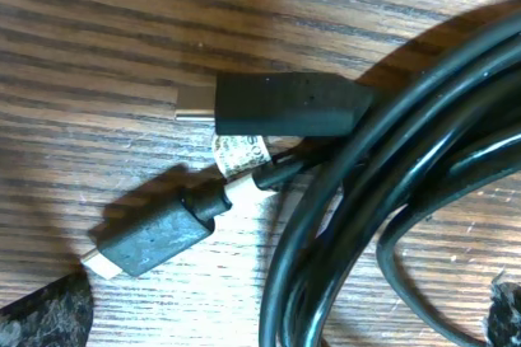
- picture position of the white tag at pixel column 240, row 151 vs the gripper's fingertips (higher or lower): higher
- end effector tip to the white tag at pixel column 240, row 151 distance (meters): 0.038
